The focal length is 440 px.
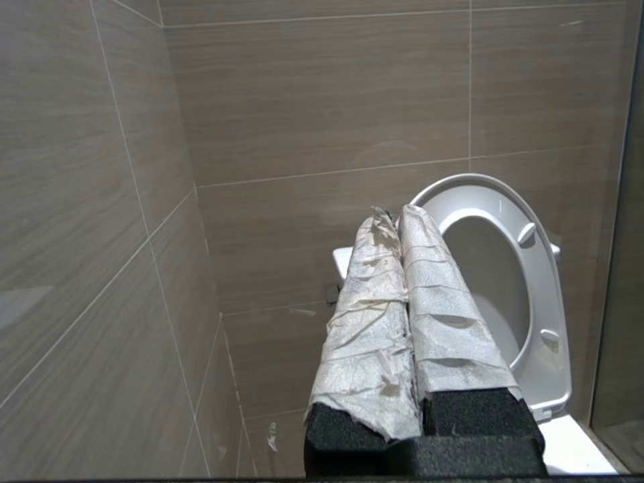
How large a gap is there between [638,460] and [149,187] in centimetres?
131.0

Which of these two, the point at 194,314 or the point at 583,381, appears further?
the point at 583,381

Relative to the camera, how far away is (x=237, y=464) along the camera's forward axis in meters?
0.957

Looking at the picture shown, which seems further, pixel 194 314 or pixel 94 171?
pixel 194 314

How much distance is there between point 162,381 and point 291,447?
0.706m

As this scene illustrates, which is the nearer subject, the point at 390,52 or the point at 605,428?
the point at 390,52

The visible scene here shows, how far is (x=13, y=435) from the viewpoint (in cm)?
28.0

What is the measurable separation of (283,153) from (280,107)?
9.0 centimetres

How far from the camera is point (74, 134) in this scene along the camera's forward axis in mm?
415

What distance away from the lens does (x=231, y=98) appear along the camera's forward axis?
0.857 metres

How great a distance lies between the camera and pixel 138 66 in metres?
0.627

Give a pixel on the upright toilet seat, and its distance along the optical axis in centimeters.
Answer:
[545,282], 72.6 centimeters

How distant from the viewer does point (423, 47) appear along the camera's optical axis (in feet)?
2.818

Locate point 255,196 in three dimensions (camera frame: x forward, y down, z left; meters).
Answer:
(0.921, -0.093, 0.137)

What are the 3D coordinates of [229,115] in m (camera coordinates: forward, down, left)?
(0.866, -0.244, 0.179)

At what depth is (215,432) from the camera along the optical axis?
804 millimetres

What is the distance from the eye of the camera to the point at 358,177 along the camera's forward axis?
0.931 metres

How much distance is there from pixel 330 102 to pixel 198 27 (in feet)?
0.900
